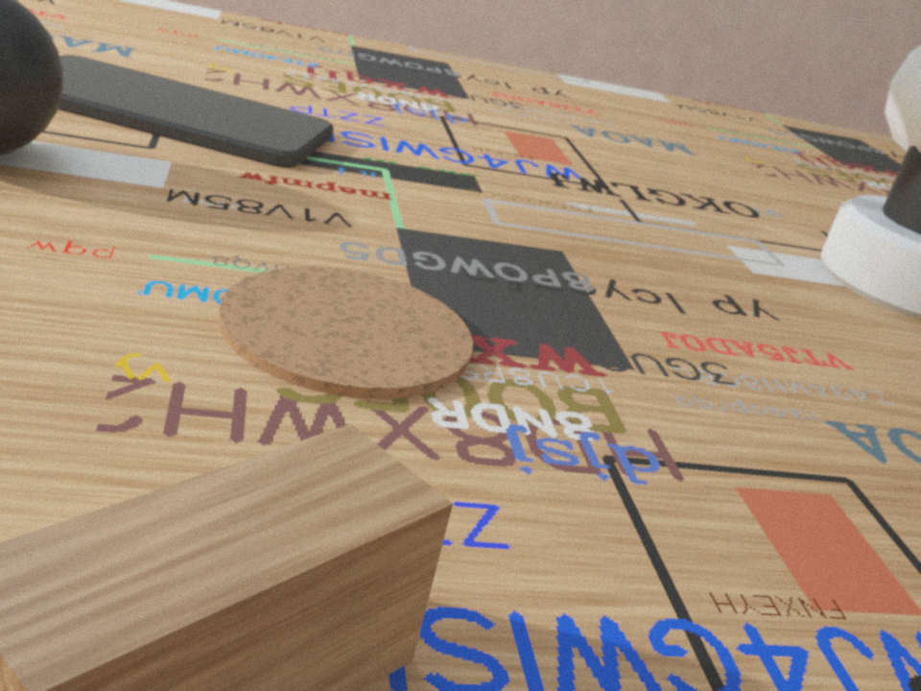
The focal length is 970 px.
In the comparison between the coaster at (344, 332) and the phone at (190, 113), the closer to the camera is the coaster.
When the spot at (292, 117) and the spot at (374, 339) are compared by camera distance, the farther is the spot at (292, 117).
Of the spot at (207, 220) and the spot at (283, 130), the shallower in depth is the spot at (207, 220).
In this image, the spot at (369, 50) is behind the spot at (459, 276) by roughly 355 millimeters.
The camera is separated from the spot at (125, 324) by 306 millimeters.
